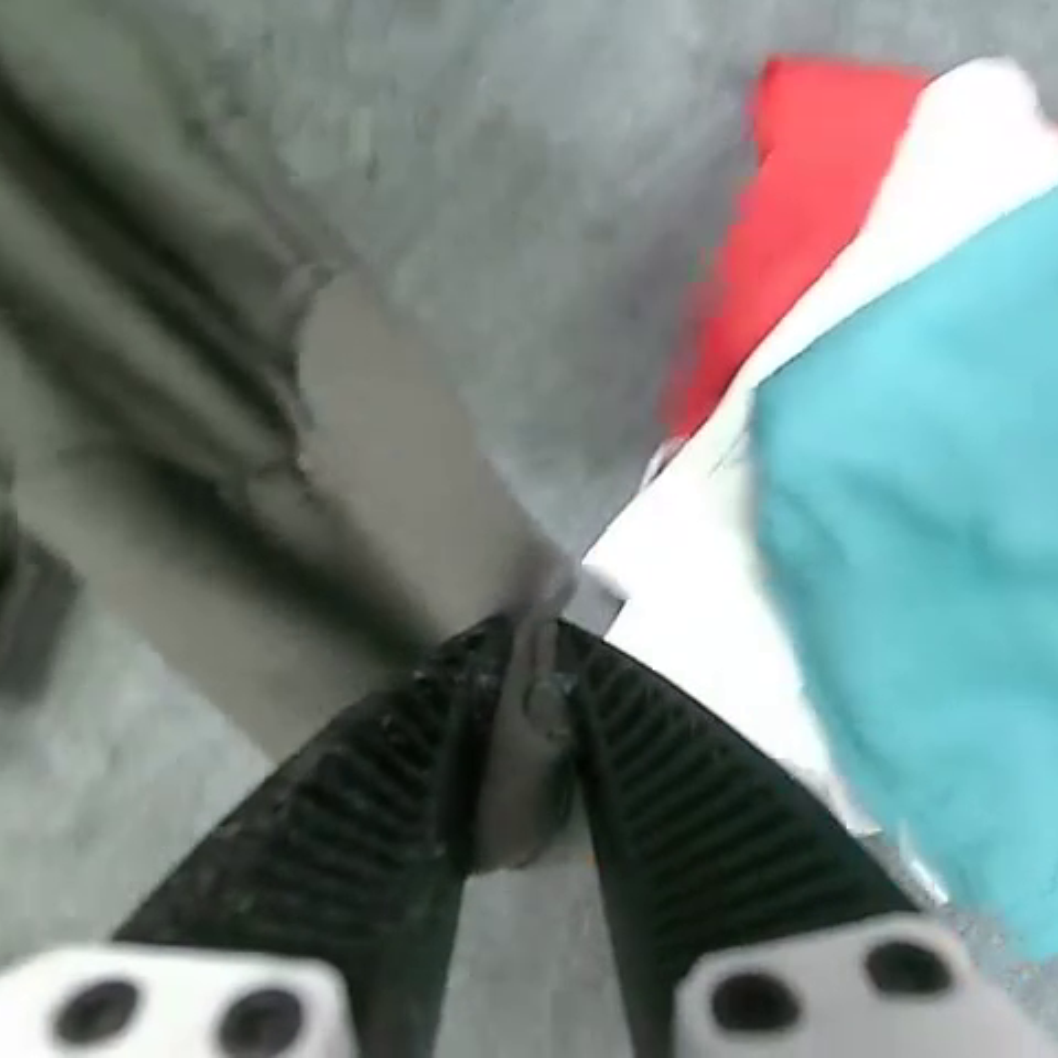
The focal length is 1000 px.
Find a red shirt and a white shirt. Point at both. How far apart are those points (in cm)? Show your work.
Red shirt: pixel (794, 201), depth ≈ 21.5 cm
White shirt: pixel (684, 598), depth ≈ 23.1 cm
Offset across the image ≈ 8.9 cm
Depth offset = 23.1 - 21.5 = 1.6 cm
Total distance = √(offset across the image² + depth offset²) = √(8.9² + 1.6²) = 9.0 cm
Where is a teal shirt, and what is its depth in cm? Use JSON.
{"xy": [1015, 483], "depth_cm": 22.6}
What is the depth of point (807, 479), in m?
0.21
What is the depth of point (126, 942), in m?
0.08
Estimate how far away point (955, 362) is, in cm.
21.4
